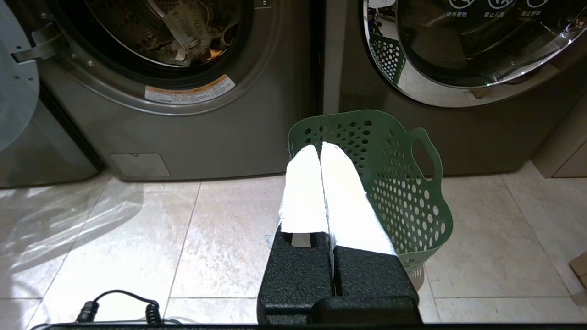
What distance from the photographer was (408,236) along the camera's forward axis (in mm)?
714

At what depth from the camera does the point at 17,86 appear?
2.138 ft

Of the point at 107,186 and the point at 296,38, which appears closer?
the point at 296,38

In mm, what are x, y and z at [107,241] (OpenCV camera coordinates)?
(-565, 235, 882)

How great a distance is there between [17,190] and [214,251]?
0.785 meters

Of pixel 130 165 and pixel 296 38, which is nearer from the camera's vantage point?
pixel 296 38

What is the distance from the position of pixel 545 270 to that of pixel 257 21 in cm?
97.6

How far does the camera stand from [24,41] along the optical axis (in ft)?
2.029

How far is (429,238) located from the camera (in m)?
0.613

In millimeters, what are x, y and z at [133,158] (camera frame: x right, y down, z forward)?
(-513, -14, 934)

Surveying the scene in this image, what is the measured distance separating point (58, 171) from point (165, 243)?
1.569 ft

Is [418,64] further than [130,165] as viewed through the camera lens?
No

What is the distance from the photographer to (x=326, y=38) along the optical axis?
686mm

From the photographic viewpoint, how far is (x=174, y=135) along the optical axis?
2.847ft

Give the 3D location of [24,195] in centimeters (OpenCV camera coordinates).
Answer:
(-94.3, 11.2, 102.0)

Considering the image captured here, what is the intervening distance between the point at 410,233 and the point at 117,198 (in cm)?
92.6

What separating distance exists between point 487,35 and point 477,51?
38 millimetres

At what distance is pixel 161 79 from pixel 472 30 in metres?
0.758

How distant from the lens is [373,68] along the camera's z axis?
2.330 feet

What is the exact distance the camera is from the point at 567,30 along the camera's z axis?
622mm

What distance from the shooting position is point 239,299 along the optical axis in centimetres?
75.2
